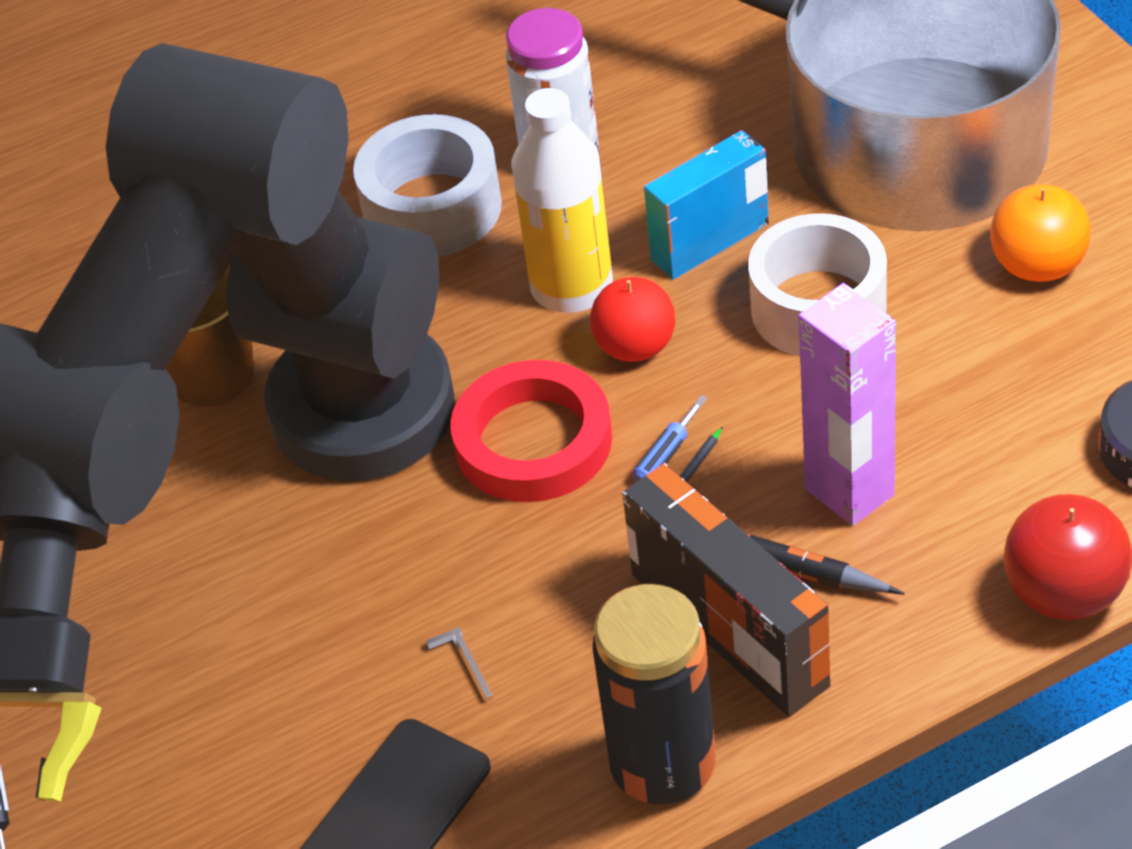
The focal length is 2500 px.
- the box at x=730, y=589 or the pot nearer to camera
- The box
- how wide would u say the roll of tape at x=429, y=156 is
I need it in centimeters.
- About 10 cm
